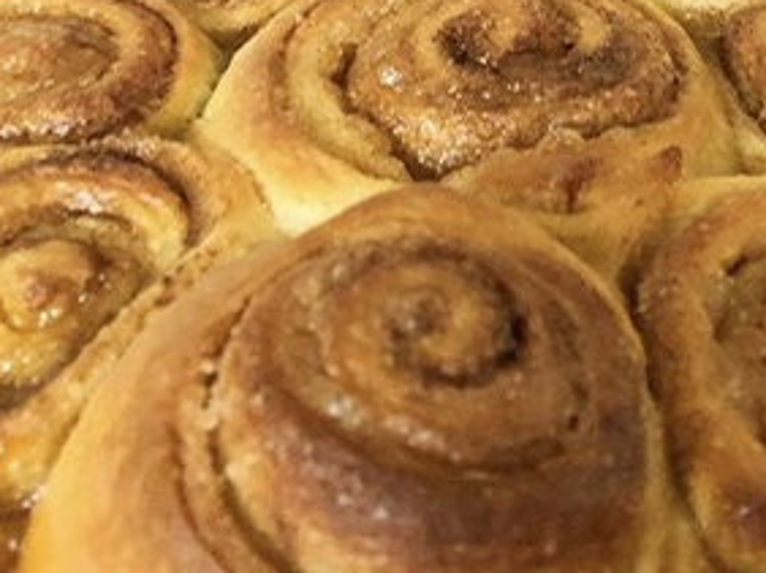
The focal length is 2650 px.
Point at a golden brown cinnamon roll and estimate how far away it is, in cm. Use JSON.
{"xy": [468, 93], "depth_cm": 43.3}
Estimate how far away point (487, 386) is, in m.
0.37
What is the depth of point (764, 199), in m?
0.42
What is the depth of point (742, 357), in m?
0.39
